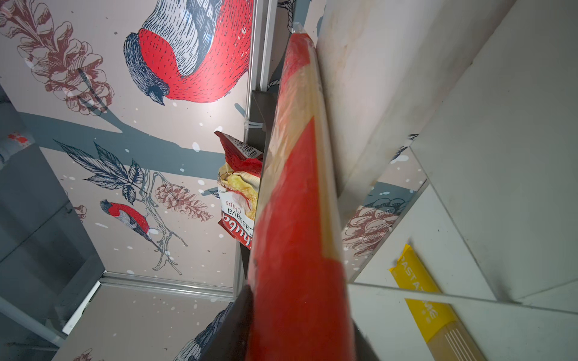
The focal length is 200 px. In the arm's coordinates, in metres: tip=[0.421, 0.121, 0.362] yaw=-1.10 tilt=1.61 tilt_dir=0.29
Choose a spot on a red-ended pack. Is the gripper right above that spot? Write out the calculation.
Red-ended pack: at (297, 250)
Spot straight below the gripper: right of the image
Offset right in the image ≈ 0.034 m, after correcting for the viewing angle (in raw pixels, the point is left of the landing spot)
Offset up in the image ≈ -0.019 m
Image right, in the arm's axes = (cos(yaw), sin(yaw)) = (cos(-1.10), sin(-1.10)) = (0.454, -0.891)
Image up, in the arm's axes = (-sin(yaw), cos(yaw)) = (0.891, 0.454)
Move = offset right × image right + offset up × image up = 0.034 × (0.454, -0.891) + (-0.019) × (0.891, 0.454) = (-0.001, -0.039) m
Target = tip + move = (0.421, 0.121) + (-0.001, -0.039) = (0.420, 0.082) m
Length of the move = √((-0.001)² + (-0.039)²) = 0.039 m
Lined up (within 0.02 m)? 0.039 ≥ 0.02, so no
